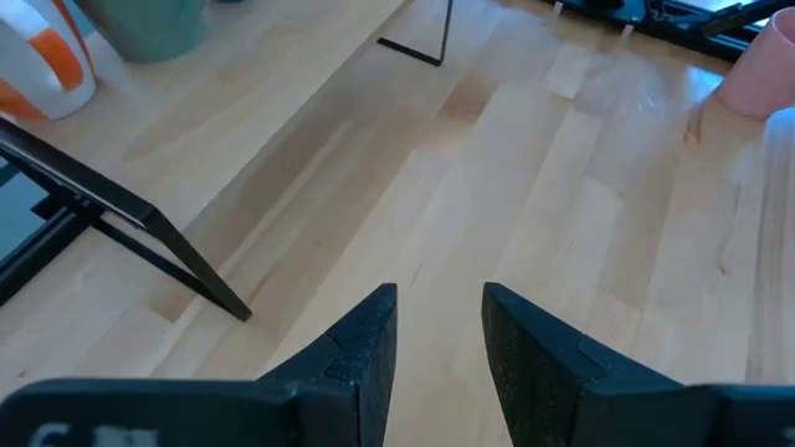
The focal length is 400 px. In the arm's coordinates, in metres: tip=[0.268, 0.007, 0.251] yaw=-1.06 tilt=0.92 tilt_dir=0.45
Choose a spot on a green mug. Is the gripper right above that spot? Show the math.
Green mug: pixel (153, 29)
Going straight down, the gripper lands at: (389, 422)
Offset right in the picture ≈ -0.184 m
Offset up in the picture ≈ 0.234 m
Picture right, in the arm's axes = (cos(yaw), sin(yaw)) = (cos(-1.06), sin(-1.06)) = (0.489, -0.872)
Picture up, in the arm's axes = (-sin(yaw), cos(yaw)) = (0.872, 0.489)
Move = offset right × picture right + offset up × picture up = -0.184 × (0.489, -0.872) + 0.234 × (0.872, 0.489) = (0.114, 0.275) m
Goal = tip + move = (0.268, 0.007) + (0.114, 0.275) = (0.382, 0.282) m
Distance to move = √(0.114² + 0.275²) = 0.298 m
Lined up (within 0.02 m)? 0.298 ≥ 0.02, so no
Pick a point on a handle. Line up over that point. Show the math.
Handle: pixel (29, 22)
Going straight down, the gripper lands at: (389, 422)
Offset right in the picture ≈ -0.211 m
Offset up in the picture ≈ 0.168 m
Picture right, in the arm's axes = (cos(yaw), sin(yaw)) = (cos(-1.06), sin(-1.06)) = (0.489, -0.872)
Picture up, in the arm's axes = (-sin(yaw), cos(yaw)) = (0.872, 0.489)
Move = offset right × picture right + offset up × picture up = -0.211 × (0.489, -0.872) + 0.168 × (0.872, 0.489) = (0.043, 0.266) m
Goal = tip + move = (0.268, 0.007) + (0.043, 0.266) = (0.311, 0.273) m
Distance to move = √(0.043² + 0.266²) = 0.269 m
Lined up before the move (within 0.02 m)? 0.269 ≥ 0.02, so no
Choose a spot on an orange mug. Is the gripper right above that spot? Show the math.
Orange mug: pixel (47, 82)
Going straight down, the gripper lands at: (389, 422)
Offset right in the picture ≈ -0.229 m
Offset up in the picture ≈ 0.171 m
Picture right, in the arm's axes = (cos(yaw), sin(yaw)) = (cos(-1.06), sin(-1.06)) = (0.489, -0.872)
Picture up, in the arm's axes = (-sin(yaw), cos(yaw)) = (0.872, 0.489)
Move = offset right × picture right + offset up × picture up = -0.229 × (0.489, -0.872) + 0.171 × (0.872, 0.489) = (0.037, 0.283) m
Goal = tip + move = (0.268, 0.007) + (0.037, 0.283) = (0.305, 0.290) m
Distance to move = √(0.037² + 0.283²) = 0.285 m
Lined up (within 0.02 m)? 0.285 ≥ 0.02, so no
